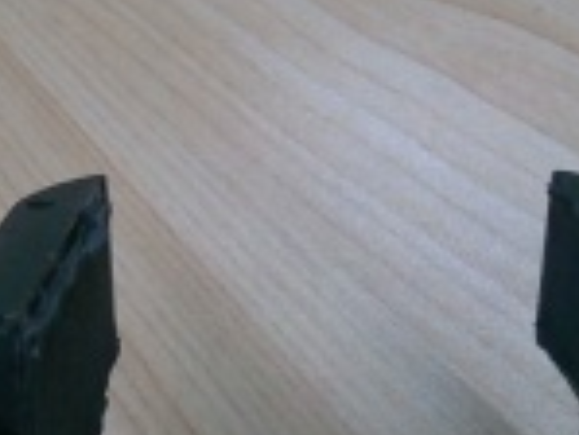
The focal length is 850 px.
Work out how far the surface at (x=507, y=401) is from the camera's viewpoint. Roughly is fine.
12 centimeters
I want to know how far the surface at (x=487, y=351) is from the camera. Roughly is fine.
13 centimeters
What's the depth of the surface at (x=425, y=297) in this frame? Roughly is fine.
13 centimeters
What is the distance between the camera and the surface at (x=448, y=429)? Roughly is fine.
12 centimeters
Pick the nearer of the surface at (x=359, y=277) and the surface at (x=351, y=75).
the surface at (x=359, y=277)
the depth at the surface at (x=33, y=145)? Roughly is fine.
16 centimeters
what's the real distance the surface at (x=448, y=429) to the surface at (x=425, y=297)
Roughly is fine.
2 centimeters
